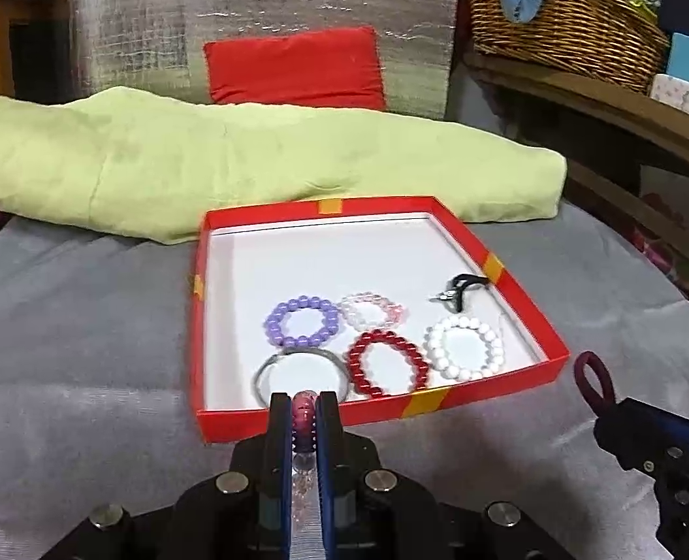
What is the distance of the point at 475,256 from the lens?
1.298 feet

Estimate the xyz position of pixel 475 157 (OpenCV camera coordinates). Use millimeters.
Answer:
(183, -169, 517)

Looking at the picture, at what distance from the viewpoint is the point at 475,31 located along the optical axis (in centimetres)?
76.8

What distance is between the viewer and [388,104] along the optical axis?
99.8cm

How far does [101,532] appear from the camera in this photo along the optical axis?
0.162ft

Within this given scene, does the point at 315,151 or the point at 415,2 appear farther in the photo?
the point at 415,2

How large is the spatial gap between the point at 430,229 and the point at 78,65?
37.11 inches

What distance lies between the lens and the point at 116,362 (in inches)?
10.22

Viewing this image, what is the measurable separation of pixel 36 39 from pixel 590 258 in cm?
120.7

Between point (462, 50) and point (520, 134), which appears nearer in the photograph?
point (462, 50)

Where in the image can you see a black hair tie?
[461, 287]

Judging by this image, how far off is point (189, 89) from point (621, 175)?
110.0cm

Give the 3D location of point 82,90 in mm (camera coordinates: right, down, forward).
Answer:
(-650, -503, 783)

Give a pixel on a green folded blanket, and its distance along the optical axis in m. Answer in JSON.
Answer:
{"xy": [232, 160], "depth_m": 0.431}

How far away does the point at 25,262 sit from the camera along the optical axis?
13.47 inches

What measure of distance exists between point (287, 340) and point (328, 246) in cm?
15.2

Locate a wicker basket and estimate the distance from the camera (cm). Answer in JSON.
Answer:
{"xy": [559, 23], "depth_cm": 57.5}

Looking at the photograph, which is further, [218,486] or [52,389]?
[52,389]

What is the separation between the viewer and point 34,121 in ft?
1.150

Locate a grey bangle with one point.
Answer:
(298,362)

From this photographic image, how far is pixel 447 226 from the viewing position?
44.1 cm
